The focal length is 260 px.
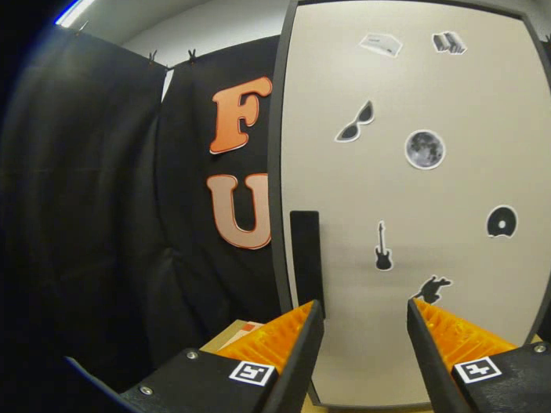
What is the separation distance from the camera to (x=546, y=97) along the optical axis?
6.04 inches

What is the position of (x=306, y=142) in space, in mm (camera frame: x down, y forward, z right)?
(-81, 276, 31)

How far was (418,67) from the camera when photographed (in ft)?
0.723

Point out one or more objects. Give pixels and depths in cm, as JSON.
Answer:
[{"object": "cabinet", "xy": [277, 163], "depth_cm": 29.4}, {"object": "dark handle", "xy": [306, 257], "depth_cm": 28.1}]

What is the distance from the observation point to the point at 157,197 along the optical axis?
1.111m

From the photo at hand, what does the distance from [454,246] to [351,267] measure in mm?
122

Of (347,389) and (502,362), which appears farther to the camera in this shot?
(347,389)

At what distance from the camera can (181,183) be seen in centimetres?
105.6

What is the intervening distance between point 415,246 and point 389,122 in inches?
6.29

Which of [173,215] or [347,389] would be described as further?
[173,215]

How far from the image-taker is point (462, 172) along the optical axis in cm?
21.8

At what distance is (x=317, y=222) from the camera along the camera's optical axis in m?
0.271

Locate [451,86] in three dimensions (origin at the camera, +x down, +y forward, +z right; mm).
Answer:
(-160, 209, 186)

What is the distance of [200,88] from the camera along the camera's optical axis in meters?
1.011

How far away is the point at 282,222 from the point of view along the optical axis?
297 millimetres

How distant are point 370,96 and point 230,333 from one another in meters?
0.952

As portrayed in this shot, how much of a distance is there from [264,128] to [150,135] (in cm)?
62.3

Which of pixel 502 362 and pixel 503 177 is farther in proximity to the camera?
pixel 503 177
